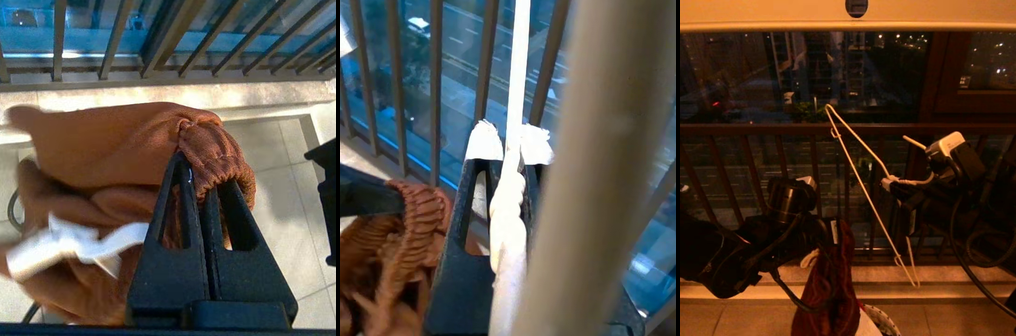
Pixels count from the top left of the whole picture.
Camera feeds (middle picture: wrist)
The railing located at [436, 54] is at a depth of 0.83 m.
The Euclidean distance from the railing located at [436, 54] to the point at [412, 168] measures 0.48 m.
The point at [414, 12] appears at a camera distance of 0.81 m.
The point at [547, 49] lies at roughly 0.66 m from the camera.
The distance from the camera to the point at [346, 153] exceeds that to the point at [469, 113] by 0.41 m.
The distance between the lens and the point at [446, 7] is 0.75 m.
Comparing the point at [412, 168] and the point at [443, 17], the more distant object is the point at [412, 168].
